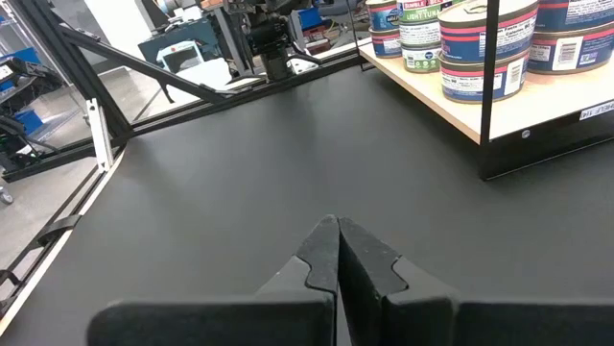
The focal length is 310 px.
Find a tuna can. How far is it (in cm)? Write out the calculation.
Pixel: (570, 52)
Edge pixels: (569, 31), (574, 72)
Span in pixels = √((574 − 569)² + (72 − 31)²) = 41 px
Real span ≈ 4.2 cm
Depth = focal length × real span / span in pixels = 310 × 4.2 / 41 = 31.8 cm
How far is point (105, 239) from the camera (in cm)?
39.1
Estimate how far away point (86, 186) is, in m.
0.542
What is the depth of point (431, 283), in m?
0.063
